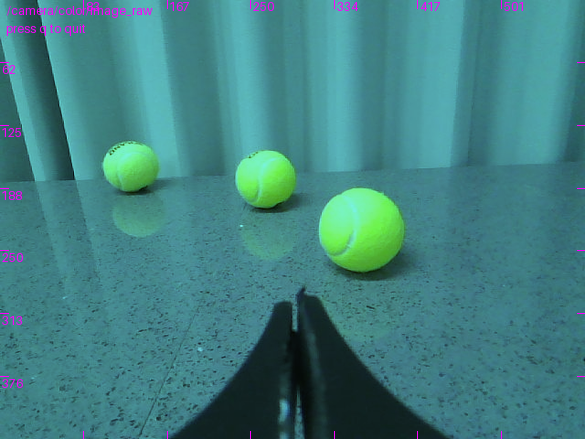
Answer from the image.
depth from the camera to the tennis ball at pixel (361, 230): about 328 mm
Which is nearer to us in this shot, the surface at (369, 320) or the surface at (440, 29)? the surface at (369, 320)
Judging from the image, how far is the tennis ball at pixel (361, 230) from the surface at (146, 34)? about 447 mm
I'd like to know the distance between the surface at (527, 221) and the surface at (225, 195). about 338 mm
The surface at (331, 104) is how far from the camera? about 638 mm
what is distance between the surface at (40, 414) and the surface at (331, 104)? about 514 mm
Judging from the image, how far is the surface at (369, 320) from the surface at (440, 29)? about 454 mm
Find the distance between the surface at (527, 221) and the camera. about 440 mm
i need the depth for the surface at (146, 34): about 608 mm
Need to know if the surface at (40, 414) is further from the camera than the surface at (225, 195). no
